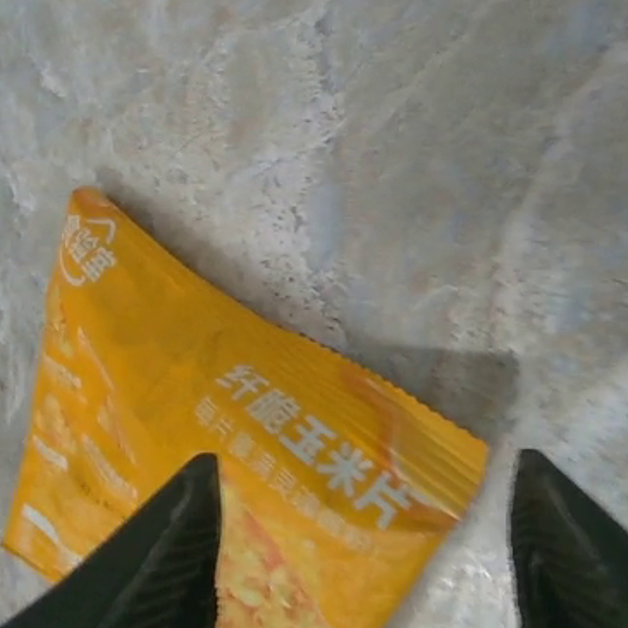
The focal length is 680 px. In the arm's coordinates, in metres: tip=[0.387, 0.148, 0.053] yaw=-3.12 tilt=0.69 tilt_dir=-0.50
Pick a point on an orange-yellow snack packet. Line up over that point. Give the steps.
Orange-yellow snack packet: at (344, 480)
Where the gripper would land: (497, 398)
Gap right in the image ≈ -0.020 m
Gap up in the image ≈ -0.014 m
Image right, in the arm's axes = (cos(yaw), sin(yaw)) = (cos(-3.12), sin(-3.12)) = (-1.000, -0.022)
Image up, in the arm's axes = (-sin(yaw), cos(yaw)) = (0.022, -1.000)
Move = gap right · image right + gap up · image up = -0.020 · (-1.000, -0.022) + (-0.014) · (0.022, -1.000) = (0.020, 0.014) m
Goal = tip + move = (0.387, 0.148) + (0.020, 0.014) = (0.407, 0.162) m
Distance to move = √(0.020² + 0.014²) = 0.024 m
Lined up before the move (within 0.02 m)? 0.024 ≥ 0.02, so no
